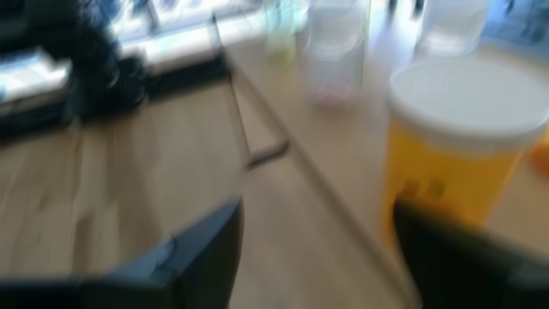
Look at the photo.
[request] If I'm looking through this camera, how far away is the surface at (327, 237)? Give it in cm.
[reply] The surface at (327, 237) sits about 30.3 cm away.
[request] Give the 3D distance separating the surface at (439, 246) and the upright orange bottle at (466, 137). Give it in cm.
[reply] roughly 2.9 cm
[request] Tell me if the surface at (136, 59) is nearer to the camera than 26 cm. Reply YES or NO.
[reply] NO
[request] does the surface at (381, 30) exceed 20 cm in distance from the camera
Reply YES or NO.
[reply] YES
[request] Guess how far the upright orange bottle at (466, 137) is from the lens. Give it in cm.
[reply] 7.8 cm or so.
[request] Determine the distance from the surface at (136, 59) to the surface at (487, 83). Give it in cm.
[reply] That's roughly 62.0 cm.
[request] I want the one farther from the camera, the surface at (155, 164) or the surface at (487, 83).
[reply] The surface at (155, 164), by depth.
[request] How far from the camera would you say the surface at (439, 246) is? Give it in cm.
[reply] It's about 7.6 cm away.
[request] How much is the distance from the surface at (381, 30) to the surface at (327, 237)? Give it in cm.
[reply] ~21.0 cm
